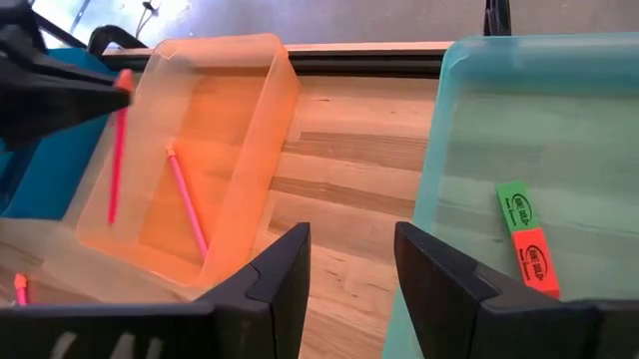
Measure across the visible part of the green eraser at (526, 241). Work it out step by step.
Real span ≈ 2.3 cm
Endpoints: (513, 245), (544, 236)
Apparent span = √((544 - 513)² + (245 - 236)²) = 32 px
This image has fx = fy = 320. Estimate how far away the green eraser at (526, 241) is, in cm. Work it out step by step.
Depth = focal length × real span / apparent span = 320 × 2.3 / 32 = 23.0 cm
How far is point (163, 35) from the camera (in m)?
2.16
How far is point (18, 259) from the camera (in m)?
0.48
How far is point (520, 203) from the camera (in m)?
0.25
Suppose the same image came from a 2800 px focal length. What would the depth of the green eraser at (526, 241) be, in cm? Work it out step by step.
Depth = focal length × real span / apparent span = 2800 × 2.3 / 32 = 201.2 cm
